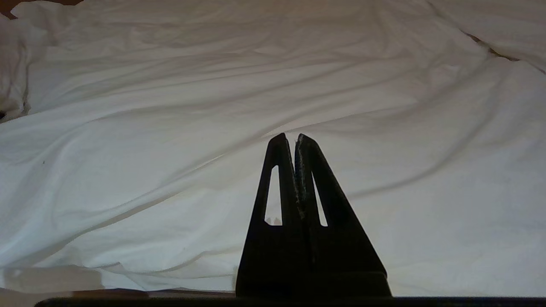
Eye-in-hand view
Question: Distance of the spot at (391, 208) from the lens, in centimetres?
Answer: 33.0 cm

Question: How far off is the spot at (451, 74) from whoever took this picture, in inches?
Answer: 21.2 in

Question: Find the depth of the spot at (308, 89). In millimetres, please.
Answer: 444 mm

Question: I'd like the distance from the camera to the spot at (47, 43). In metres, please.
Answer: 0.642 m

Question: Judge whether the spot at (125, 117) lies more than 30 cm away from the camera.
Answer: Yes

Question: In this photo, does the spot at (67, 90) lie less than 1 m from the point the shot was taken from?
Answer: Yes

